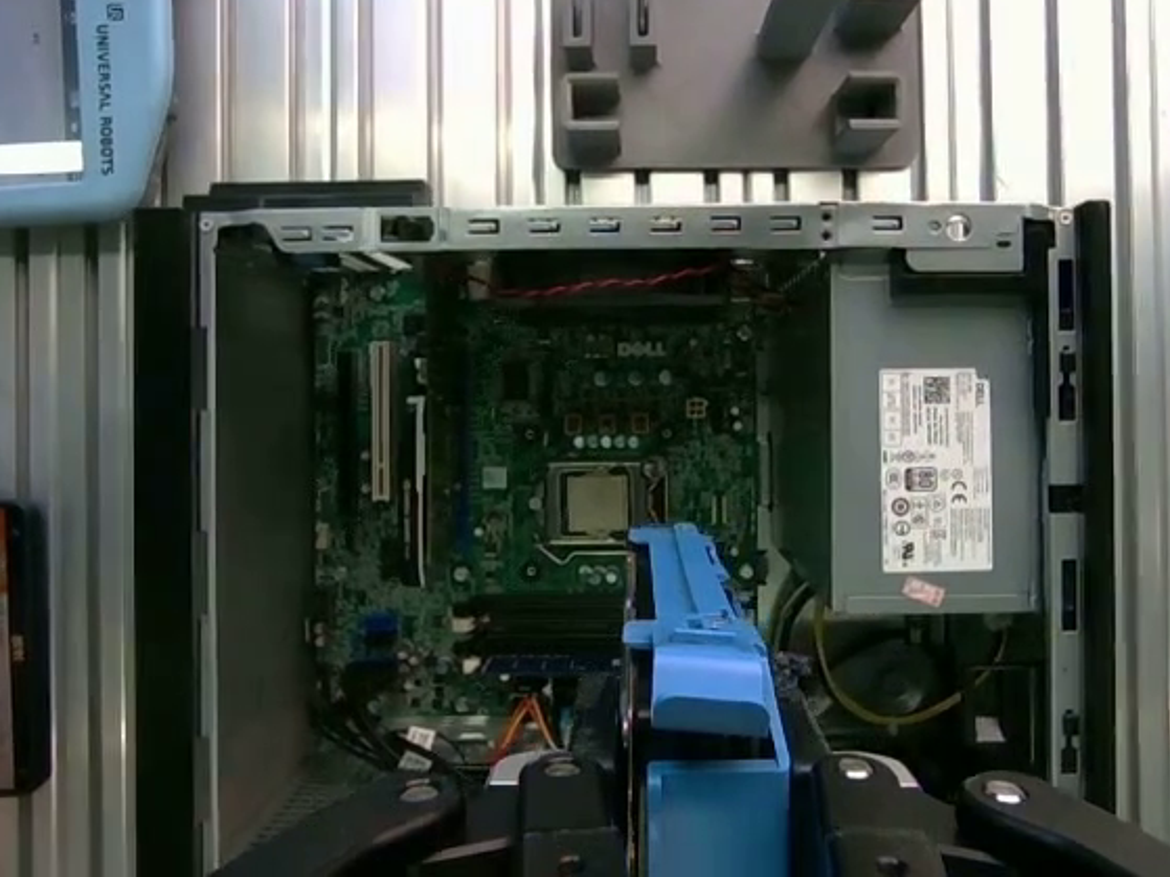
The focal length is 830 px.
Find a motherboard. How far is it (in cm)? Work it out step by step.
Location: (499, 438)
Edges: (317, 497), (761, 500)
Apparent span = sqrt((761 - 317)^2 + (500 - 497)^2) = 444 px
Real span ≈ 24.4 cm
Distance = focal length * real span / apparent span = 830 * 24.4 / 444 = 45.6 cm
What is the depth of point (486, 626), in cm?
44.5
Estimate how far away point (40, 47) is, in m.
0.442
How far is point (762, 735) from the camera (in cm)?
12.0
